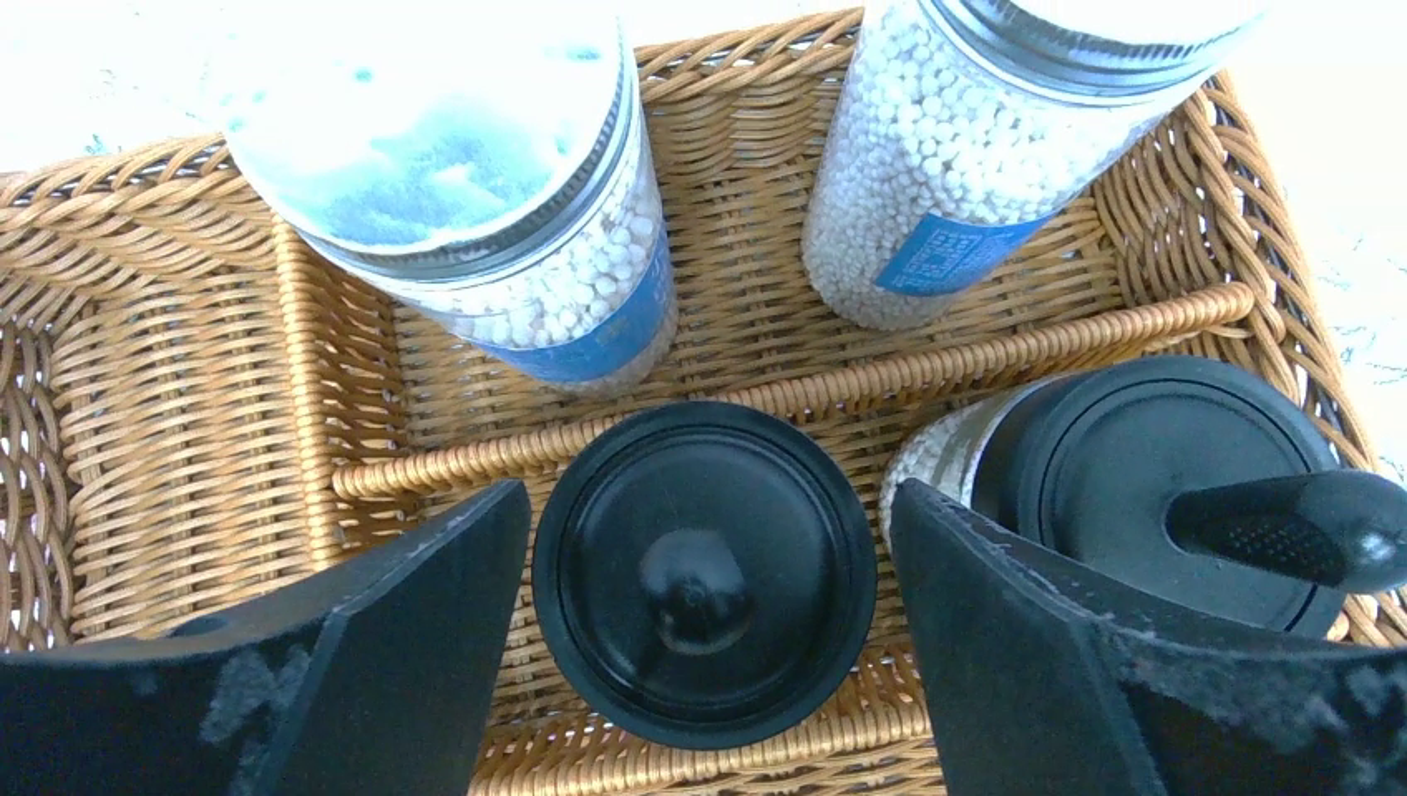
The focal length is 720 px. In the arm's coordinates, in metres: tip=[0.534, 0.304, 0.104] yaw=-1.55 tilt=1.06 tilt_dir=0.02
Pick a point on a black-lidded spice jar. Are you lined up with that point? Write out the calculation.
Black-lidded spice jar: at (705, 572)
Going straight down, the gripper lands at: (706, 494)
Offset right in the image ≈ 0.001 m
Offset up in the image ≈ -0.015 m
Image right, in the arm's axes = (cos(yaw), sin(yaw)) = (cos(-1.55), sin(-1.55)) = (0.021, -1.000)
Image up, in the arm's axes = (-sin(yaw), cos(yaw)) = (1.000, 0.021)
Move = offset right × image right + offset up × image up = 0.001 × (0.021, -1.000) + (-0.015) × (1.000, 0.021) = (-0.015, -0.001) m
New position = tip + move = (0.534, 0.304) + (-0.015, -0.001) = (0.519, 0.303) m
Length of the move = √((-0.015)² + (-0.001)²) = 0.015 m
Lined up (within 0.02 m)? 0.015 < 0.02, so yes
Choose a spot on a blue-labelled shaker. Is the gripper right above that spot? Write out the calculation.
Blue-labelled shaker: at (498, 249)
Going straight down, the gripper lands at: (706, 494)
Offset right in the image ≈ -0.028 m
Offset up in the image ≈ 0.032 m
Image right, in the arm's axes = (cos(yaw), sin(yaw)) = (cos(-1.55), sin(-1.55)) = (0.021, -1.000)
Image up, in the arm's axes = (-sin(yaw), cos(yaw)) = (1.000, 0.021)
Move = offset right × image right + offset up × image up = -0.028 × (0.021, -1.000) + 0.032 × (1.000, 0.021) = (0.031, 0.029) m
New position = tip + move = (0.534, 0.304) + (0.031, 0.029) = (0.565, 0.333) m
Length of the move = √(0.031² + 0.029²) = 0.042 m
Lined up (within 0.02 m)? 0.042 ≥ 0.02, so no
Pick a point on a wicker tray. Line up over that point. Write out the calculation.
Wicker tray: at (150, 383)
Going straight down, the gripper lands at: (706, 494)
Offset right in the image ≈ -0.190 m
Offset up in the image ≈ 0.043 m
Image right, in the arm's axes = (cos(yaw), sin(yaw)) = (cos(-1.55), sin(-1.55)) = (0.021, -1.000)
Image up, in the arm's axes = (-sin(yaw), cos(yaw)) = (1.000, 0.021)
Move = offset right × image right + offset up × image up = -0.190 × (0.021, -1.000) + 0.043 × (1.000, 0.021) = (0.039, 0.191) m
New position = tip + move = (0.534, 0.304) + (0.039, 0.191) = (0.573, 0.495) m
Length of the move = √(0.039² + 0.191²) = 0.195 m
Lined up before moving (within 0.02 m)? 0.195 ≥ 0.02, so no
